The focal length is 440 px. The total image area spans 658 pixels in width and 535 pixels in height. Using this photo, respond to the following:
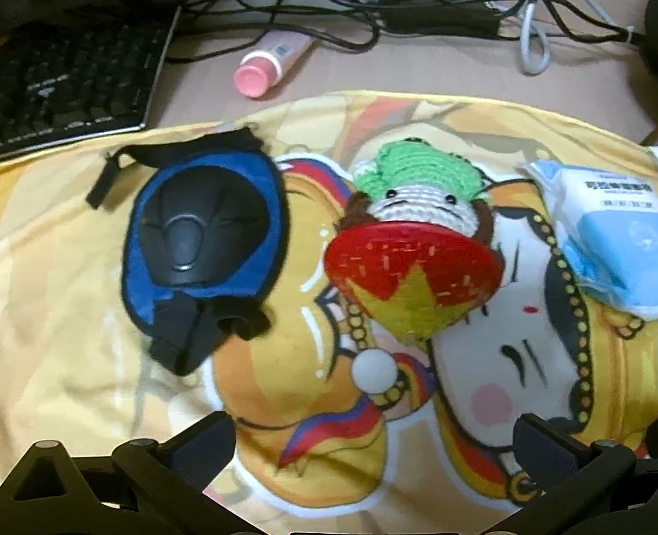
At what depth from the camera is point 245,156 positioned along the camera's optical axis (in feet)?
0.855

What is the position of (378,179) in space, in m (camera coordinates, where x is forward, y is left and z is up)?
(0.227, -0.025, 0.047)

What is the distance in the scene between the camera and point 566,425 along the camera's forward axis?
18.3cm

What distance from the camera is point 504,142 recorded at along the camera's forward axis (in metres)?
0.283

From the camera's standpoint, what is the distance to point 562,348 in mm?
203

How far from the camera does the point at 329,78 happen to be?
326 mm

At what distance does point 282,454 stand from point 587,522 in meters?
0.150

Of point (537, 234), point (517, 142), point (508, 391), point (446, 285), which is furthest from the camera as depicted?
point (517, 142)

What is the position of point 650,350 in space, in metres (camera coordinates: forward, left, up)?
(0.198, -0.183, -0.044)

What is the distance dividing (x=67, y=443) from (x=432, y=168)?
239mm

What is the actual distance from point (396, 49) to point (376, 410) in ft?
0.995

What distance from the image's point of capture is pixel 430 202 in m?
0.175

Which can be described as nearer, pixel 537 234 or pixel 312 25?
pixel 537 234

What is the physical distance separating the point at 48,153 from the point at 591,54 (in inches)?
20.49

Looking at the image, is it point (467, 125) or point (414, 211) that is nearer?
point (414, 211)

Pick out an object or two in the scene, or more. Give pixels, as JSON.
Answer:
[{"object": "keyboard", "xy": [23, 95]}]

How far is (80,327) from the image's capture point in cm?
21.8

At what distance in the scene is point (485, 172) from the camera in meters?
0.268
